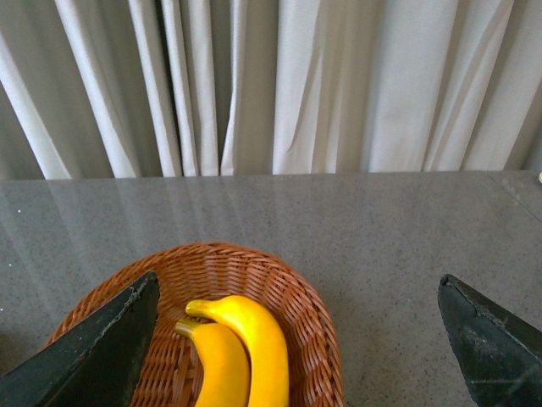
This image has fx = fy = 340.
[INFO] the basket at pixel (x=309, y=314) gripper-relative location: 26 millimetres to the right / 162 millimetres down / 136 millimetres forward
